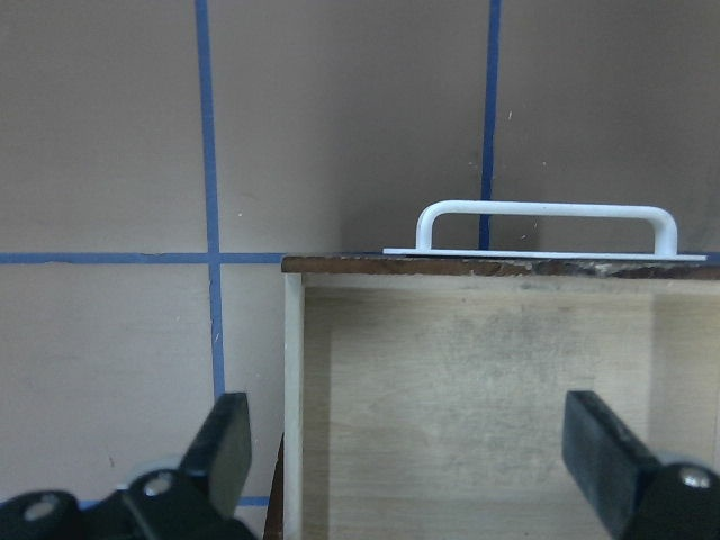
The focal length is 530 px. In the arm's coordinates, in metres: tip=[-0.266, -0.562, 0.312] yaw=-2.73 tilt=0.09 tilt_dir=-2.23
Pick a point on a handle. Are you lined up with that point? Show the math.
Handle: at (664, 224)
Spot straight below the gripper: (368, 279)
Error right in the picture ≈ 0.185 m
Error up in the picture ≈ 0.035 m
Picture right, in the arm's axes = (cos(yaw), sin(yaw)) = (cos(-2.73), sin(-2.73)) = (-0.916, -0.400)
Picture up, in the arm's axes = (-sin(yaw), cos(yaw)) = (0.400, -0.916)
Move = error right × picture right + error up × picture up = 0.185 × (-0.916, -0.400) + 0.035 × (0.400, -0.916) = (-0.155, -0.106) m
Goal = tip + move = (-0.266, -0.562) + (-0.155, -0.106) = (-0.421, -0.668) m
Length of the move = √((-0.155)² + (-0.106)²) = 0.188 m
Lined up (within 0.02 m)? 0.188 ≥ 0.02, so no
